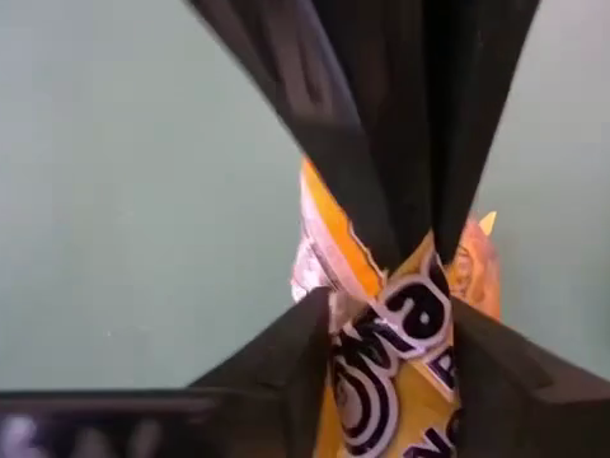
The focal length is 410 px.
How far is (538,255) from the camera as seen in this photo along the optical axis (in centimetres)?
16.8

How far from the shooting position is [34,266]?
165 millimetres

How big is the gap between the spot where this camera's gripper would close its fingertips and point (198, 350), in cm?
7.6

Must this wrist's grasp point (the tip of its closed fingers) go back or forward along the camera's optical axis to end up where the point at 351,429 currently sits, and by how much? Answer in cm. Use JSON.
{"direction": "back", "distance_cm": 2.1}

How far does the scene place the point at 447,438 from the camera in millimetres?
83

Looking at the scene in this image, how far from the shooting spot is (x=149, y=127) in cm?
19.3

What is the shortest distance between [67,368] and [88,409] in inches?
5.21

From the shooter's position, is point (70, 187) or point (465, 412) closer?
point (465, 412)

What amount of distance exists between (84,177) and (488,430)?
0.583 ft

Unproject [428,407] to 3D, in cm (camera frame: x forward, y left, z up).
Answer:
(8.1, -2.5, -3.6)

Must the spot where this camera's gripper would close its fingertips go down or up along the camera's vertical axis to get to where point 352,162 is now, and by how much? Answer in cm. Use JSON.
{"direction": "up", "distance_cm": 3.0}

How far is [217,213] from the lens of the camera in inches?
6.88

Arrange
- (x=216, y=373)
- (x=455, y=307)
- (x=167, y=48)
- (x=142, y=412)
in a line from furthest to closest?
(x=167, y=48), (x=455, y=307), (x=216, y=373), (x=142, y=412)

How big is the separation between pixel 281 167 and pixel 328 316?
0.105 metres

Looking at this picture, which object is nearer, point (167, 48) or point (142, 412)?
point (142, 412)

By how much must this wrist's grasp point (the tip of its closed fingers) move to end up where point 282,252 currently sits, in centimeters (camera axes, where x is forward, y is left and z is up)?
(5.9, 2.8, 1.1)

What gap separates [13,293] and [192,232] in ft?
0.219

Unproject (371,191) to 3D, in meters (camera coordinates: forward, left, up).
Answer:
(0.063, -0.010, 0.006)

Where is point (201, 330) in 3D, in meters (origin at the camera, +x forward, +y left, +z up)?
(0.154, 0.038, -0.037)

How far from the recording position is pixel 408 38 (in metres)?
0.048

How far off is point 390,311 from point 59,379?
12.8 centimetres

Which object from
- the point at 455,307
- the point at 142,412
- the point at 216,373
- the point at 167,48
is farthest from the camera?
the point at 167,48

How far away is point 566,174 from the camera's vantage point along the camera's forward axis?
0.185m

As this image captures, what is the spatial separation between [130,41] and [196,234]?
0.380 ft

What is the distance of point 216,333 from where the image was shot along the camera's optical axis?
0.154 metres

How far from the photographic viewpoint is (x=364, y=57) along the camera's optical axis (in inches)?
1.93

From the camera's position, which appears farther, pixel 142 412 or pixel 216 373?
pixel 216 373
